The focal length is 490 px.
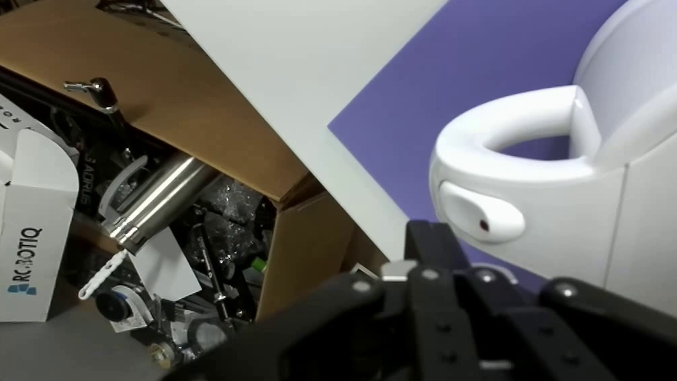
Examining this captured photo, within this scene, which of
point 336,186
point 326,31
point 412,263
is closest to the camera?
point 412,263

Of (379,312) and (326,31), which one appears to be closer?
(379,312)

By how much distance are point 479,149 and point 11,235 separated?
102.5 cm

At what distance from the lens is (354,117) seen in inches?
14.91

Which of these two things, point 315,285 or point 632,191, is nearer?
point 632,191

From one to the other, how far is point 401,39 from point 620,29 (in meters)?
0.136

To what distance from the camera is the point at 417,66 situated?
1.118ft

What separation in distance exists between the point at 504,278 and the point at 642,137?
0.058 meters

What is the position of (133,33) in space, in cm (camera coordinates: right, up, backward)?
(-44.5, 34.2, -108.5)

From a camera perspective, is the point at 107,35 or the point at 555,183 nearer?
the point at 555,183

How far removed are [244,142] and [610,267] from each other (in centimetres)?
75.4

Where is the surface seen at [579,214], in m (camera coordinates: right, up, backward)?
(0.076, -0.007, -0.155)

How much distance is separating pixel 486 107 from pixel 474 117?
0.59 inches

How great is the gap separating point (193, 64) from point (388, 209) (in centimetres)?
76.7

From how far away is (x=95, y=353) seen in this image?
3.645 ft

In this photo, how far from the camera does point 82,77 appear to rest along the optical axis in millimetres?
919

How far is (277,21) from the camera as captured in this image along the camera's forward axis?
1.223 feet

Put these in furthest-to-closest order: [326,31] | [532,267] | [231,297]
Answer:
1. [231,297]
2. [326,31]
3. [532,267]

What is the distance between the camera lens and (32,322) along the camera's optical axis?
3.747 feet

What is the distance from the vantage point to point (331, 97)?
379 millimetres

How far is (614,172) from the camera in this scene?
0.476ft

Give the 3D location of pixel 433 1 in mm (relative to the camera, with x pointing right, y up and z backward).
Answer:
(61, 122, -319)

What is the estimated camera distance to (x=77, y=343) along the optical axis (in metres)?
1.123
